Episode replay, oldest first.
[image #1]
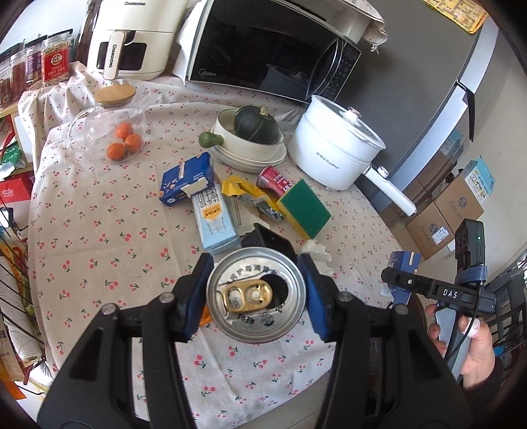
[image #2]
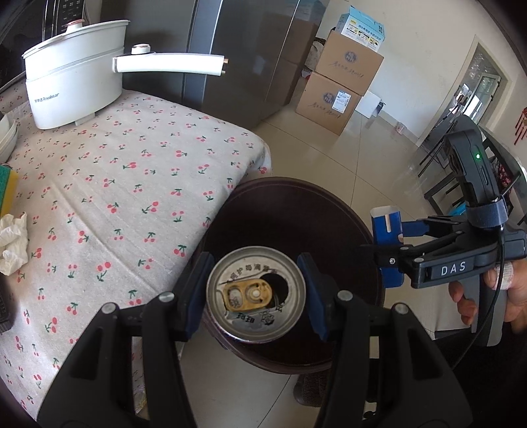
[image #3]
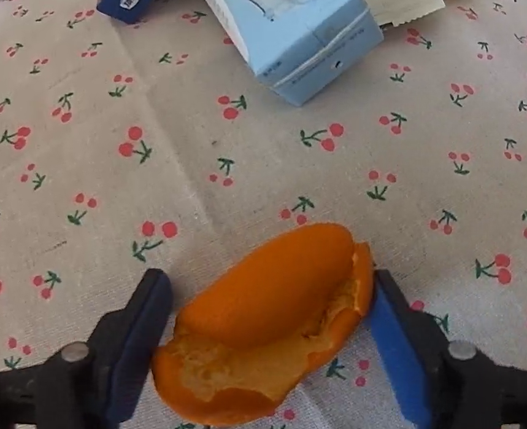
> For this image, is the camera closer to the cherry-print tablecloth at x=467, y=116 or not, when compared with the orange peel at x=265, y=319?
No.
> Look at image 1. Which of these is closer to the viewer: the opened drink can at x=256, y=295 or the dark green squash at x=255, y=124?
opened drink can
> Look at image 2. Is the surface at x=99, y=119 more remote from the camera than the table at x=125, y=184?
Yes.
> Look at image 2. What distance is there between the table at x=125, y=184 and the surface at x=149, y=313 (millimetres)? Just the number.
173
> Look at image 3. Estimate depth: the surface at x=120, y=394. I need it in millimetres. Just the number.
74
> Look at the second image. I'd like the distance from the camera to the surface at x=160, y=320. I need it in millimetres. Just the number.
61
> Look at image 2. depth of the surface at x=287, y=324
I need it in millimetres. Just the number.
88
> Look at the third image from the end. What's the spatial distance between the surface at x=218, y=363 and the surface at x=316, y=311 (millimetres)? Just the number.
196
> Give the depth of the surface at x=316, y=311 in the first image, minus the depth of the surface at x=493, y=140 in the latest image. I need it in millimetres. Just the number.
-71
